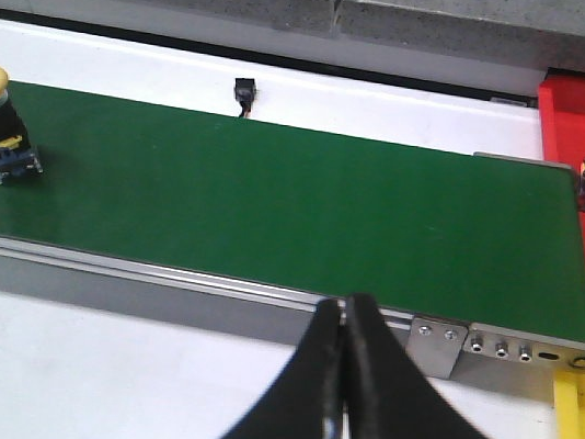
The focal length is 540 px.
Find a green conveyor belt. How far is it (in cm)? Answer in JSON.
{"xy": [451, 236], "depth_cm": 36.5}
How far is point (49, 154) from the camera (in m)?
0.396
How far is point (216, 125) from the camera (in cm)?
42.6
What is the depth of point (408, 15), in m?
0.526
